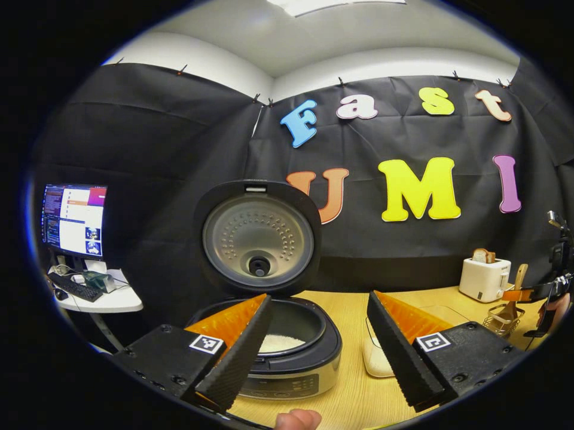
> depth check: the rice cooker at (291,358) vs the point at (476,273), which is farther
point at (476,273)
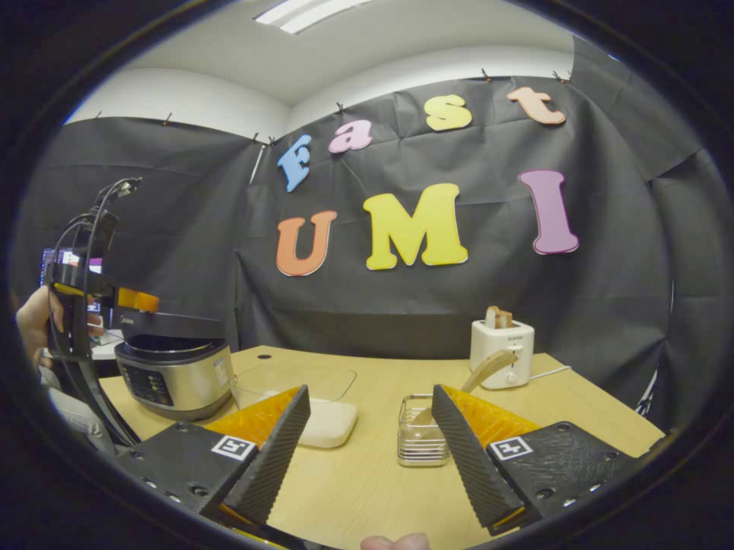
> depth check: the point at (336,176) vs the toaster at (501,344), which is farther
point at (336,176)
